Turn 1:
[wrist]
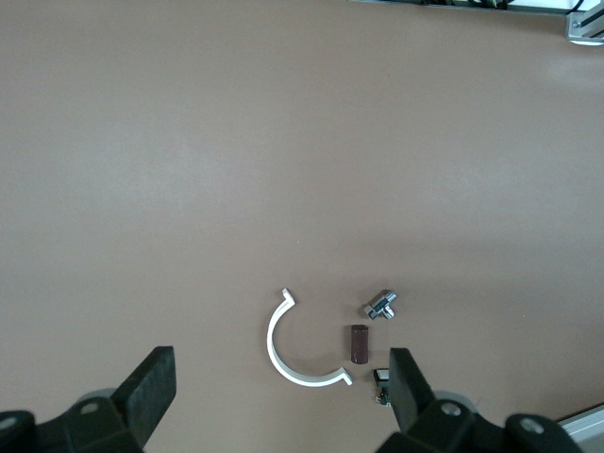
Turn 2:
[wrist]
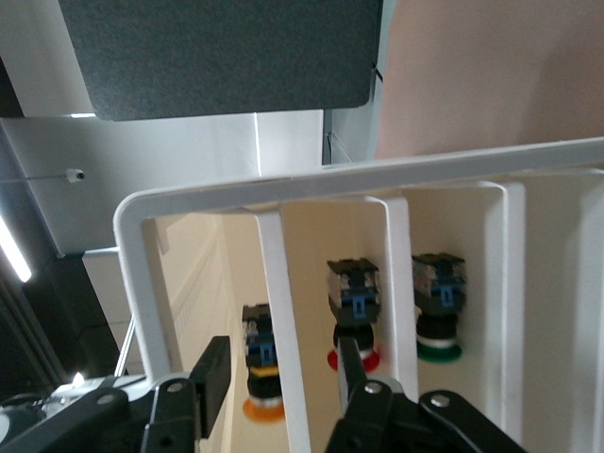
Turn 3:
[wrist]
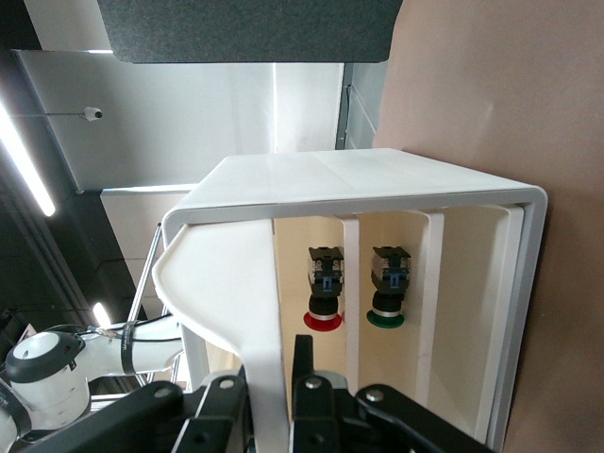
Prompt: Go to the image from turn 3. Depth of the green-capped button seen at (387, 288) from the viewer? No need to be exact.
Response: About 360 mm.

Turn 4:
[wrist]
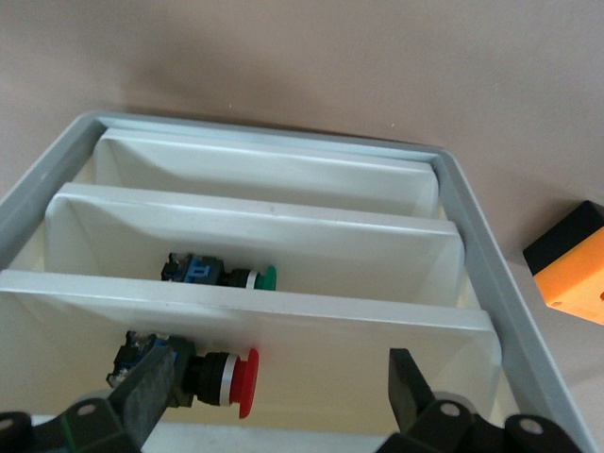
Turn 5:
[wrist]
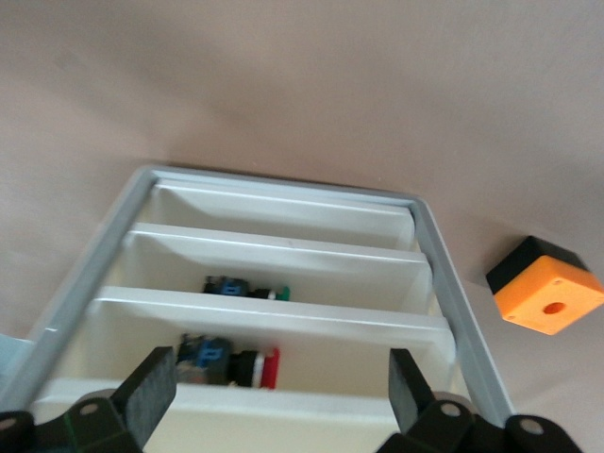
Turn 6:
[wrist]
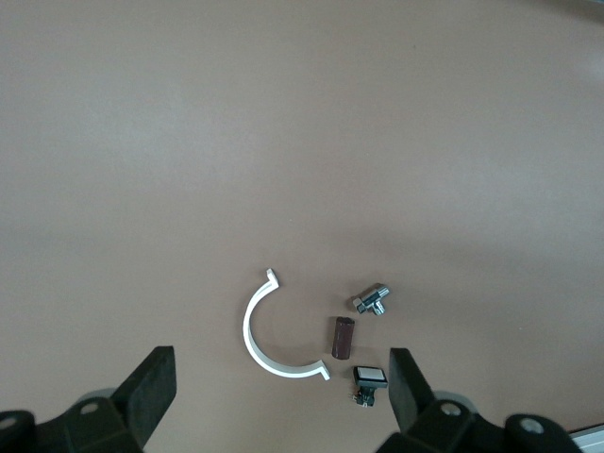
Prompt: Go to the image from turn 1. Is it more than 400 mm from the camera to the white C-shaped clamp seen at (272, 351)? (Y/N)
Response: Y

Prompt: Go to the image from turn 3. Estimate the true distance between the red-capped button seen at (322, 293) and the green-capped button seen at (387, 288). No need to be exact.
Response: Roughly 66 mm.

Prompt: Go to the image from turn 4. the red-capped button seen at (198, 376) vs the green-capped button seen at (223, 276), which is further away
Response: Looks like the green-capped button.

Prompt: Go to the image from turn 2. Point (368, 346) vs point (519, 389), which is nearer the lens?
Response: Point (519, 389) is nearer the lens.

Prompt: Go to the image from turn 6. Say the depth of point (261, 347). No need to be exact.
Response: Somewhere near 592 mm.

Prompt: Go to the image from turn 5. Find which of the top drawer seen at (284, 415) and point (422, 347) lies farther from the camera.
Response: Point (422, 347), by depth.

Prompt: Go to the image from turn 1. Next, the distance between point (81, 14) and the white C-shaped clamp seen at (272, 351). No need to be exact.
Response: Close to 634 mm.

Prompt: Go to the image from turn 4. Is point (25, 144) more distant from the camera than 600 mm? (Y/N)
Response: N

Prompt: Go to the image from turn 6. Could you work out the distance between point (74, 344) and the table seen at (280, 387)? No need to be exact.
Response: It's about 337 mm.

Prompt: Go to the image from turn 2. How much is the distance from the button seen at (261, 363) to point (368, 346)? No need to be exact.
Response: About 76 mm, straight-line.

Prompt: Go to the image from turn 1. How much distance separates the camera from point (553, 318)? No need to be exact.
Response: Around 656 mm.

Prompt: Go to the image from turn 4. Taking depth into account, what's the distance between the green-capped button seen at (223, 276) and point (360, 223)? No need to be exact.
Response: Close to 104 mm.

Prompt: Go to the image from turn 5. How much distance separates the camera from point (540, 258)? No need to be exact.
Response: Looks like 386 mm.

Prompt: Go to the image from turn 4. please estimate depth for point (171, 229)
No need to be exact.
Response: Somewhere near 245 mm.

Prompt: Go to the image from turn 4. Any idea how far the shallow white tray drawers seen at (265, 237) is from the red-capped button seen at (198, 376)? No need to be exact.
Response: I get 93 mm.

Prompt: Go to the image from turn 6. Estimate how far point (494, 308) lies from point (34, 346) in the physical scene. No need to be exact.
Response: My estimate is 747 mm.

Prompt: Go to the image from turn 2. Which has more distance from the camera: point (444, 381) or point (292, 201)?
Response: Point (444, 381) sits farther back.

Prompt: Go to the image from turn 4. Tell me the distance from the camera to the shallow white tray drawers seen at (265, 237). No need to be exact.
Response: It's roughly 245 mm from the lens.

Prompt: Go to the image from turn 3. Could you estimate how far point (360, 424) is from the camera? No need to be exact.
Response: The camera is 109 mm from point (360, 424).

